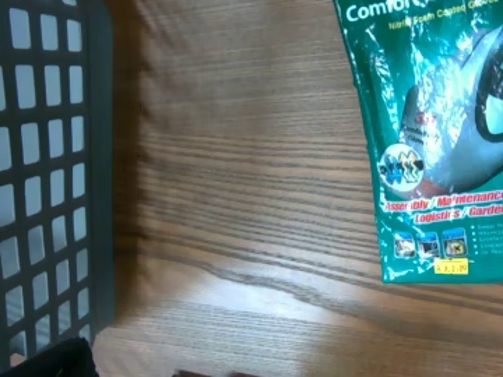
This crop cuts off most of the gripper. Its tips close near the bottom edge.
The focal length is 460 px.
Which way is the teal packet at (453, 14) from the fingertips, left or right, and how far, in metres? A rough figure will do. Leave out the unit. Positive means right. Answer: 0.08
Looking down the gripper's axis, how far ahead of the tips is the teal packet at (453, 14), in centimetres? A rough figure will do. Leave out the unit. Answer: 22
